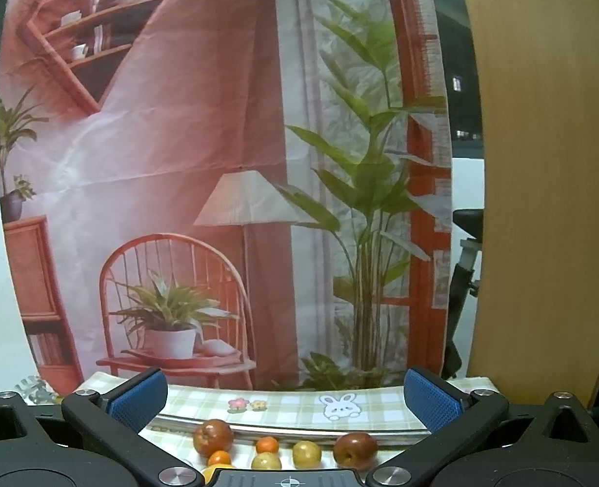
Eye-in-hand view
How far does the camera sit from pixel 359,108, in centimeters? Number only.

78.2

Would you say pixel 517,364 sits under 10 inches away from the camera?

no

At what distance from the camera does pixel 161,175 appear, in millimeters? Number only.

809

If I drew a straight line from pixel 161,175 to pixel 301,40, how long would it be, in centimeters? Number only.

45.4

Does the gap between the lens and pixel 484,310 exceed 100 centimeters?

no

